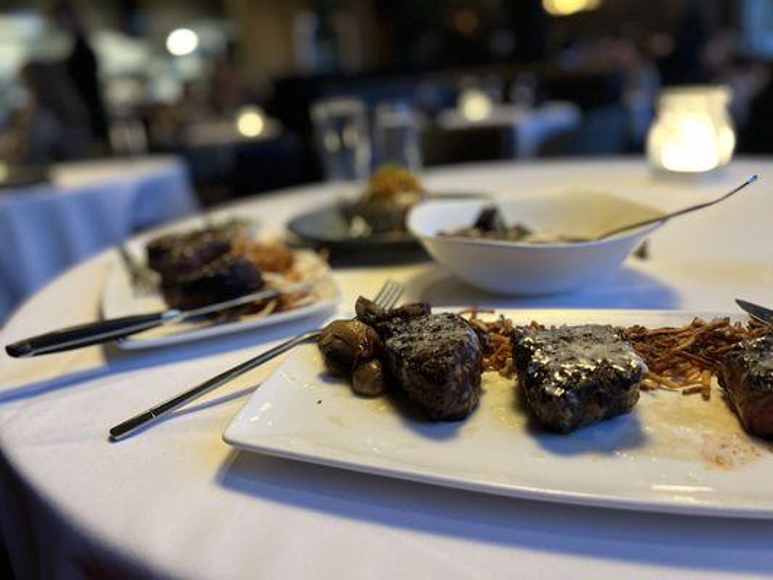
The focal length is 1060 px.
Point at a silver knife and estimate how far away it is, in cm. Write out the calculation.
Pixel: (128, 326)
Edge pixels: (6, 350), (308, 286)
Apparent size = √((308 − 6)² + (350 − 286)²) = 309 px
Real size ≈ 21.5 cm
Distance = focal length × real size / apparent size = 1060 × 21.5 / 309 = 73.8 cm
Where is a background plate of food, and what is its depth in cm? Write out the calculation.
Pixel: (218, 280)
Edge pixels: (105, 289), (331, 277)
Apparent size = √((331 − 105)² + (289 − 277)²) = 226 px
Real size ≈ 18.6 cm
Distance = focal length × real size / apparent size = 1060 × 18.6 / 226 = 87.2 cm
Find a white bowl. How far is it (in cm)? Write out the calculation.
Pixel: (532, 258)
Edge pixels: (411, 232), (660, 224)
Apparent size = √((660 − 411)² + (232 − 224)²) = 249 px
Real size ≈ 19.4 cm
Distance = focal length × real size / apparent size = 1060 × 19.4 / 249 = 82.6 cm
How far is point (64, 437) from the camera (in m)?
0.67
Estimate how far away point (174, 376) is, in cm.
74.3
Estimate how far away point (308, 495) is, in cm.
59.9
